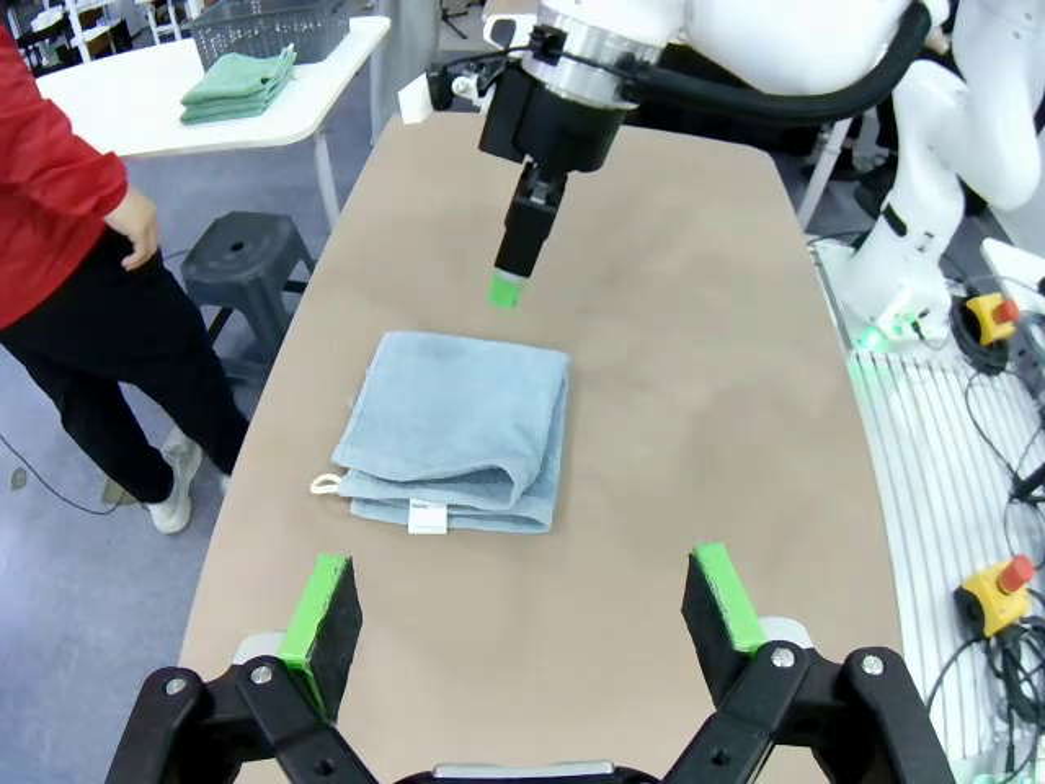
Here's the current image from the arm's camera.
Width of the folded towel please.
19.3 centimetres

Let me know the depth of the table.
55.8 centimetres

